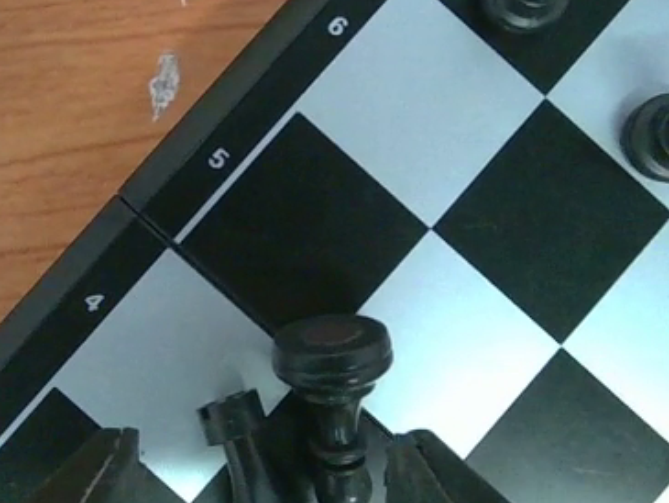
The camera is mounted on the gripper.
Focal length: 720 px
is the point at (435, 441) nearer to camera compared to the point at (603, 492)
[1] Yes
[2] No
1
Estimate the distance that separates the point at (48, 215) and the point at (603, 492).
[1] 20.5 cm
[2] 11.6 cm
2
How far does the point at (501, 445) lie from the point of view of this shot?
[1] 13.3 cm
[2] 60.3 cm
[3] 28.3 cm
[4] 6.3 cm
1
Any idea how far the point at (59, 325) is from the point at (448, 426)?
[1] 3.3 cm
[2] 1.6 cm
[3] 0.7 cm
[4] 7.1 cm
4
